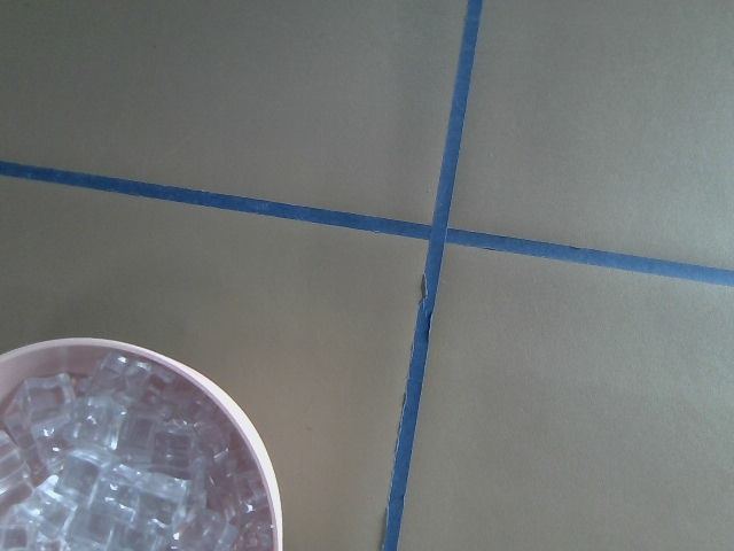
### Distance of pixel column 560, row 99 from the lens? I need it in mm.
By my estimate, pixel column 560, row 99 is 360 millimetres from the camera.

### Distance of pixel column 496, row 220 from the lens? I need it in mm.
By my estimate, pixel column 496, row 220 is 354 millimetres from the camera.

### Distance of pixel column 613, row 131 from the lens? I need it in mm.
By my estimate, pixel column 613, row 131 is 356 millimetres from the camera.

